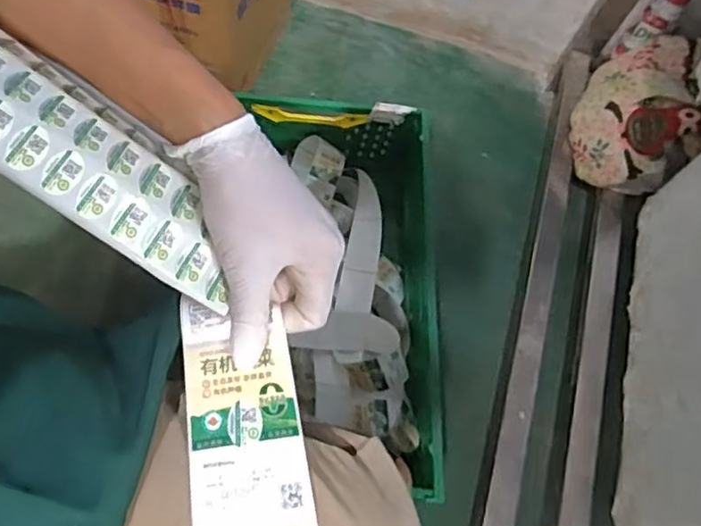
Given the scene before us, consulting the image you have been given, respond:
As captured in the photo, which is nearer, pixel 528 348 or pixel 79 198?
pixel 79 198

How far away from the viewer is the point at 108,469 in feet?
0.975

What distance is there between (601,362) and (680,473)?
0.318 meters

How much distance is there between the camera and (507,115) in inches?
52.67

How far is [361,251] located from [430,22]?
65.9 centimetres

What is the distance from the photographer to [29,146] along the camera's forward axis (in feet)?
0.937

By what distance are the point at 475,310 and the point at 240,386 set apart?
0.966m

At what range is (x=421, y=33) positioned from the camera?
1440 millimetres

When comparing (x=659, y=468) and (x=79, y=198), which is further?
(x=659, y=468)

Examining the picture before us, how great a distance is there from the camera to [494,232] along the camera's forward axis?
128.2 cm

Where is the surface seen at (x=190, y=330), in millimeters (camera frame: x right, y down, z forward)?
(-92, 37, 354)

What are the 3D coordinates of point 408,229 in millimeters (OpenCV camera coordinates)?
(93, -64, 1065)

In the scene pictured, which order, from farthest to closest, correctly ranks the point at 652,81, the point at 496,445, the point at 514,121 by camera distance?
the point at 514,121, the point at 652,81, the point at 496,445

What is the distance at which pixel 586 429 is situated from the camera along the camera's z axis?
1083mm

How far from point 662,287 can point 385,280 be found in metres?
0.407

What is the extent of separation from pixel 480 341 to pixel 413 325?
0.774 feet

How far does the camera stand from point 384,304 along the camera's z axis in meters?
1.069

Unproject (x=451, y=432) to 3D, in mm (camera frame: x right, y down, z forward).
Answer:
(160, 273, 1136)

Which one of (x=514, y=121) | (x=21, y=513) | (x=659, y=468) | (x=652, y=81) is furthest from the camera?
(x=514, y=121)

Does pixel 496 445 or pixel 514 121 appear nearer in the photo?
pixel 496 445

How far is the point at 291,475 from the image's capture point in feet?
1.069

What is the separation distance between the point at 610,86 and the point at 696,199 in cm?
28.6

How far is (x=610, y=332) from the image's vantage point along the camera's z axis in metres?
1.147
